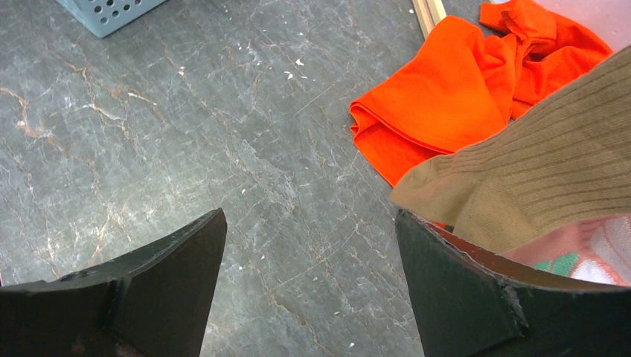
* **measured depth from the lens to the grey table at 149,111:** 35 cm
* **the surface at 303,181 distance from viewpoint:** 36 cm
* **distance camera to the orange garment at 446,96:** 39 cm
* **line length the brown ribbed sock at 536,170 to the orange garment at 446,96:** 24 cm
